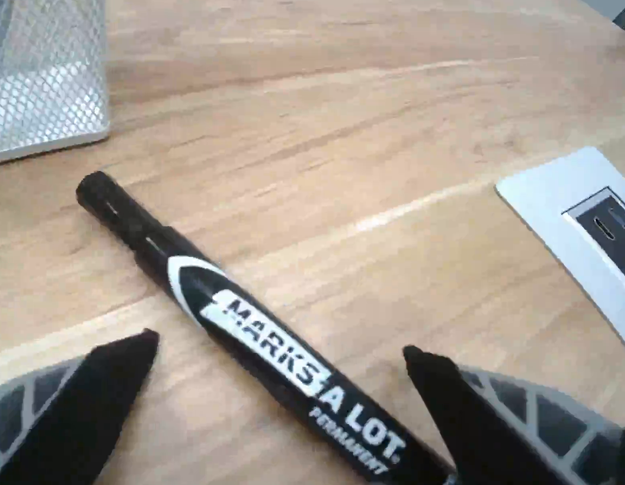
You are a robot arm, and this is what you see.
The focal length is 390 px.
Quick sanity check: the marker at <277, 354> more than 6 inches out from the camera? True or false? false
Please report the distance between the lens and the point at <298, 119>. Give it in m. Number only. 0.195
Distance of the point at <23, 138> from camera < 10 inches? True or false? true
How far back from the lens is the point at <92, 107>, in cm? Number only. 14.2
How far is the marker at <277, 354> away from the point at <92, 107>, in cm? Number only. 12.1
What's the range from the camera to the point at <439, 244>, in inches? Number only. 6.6
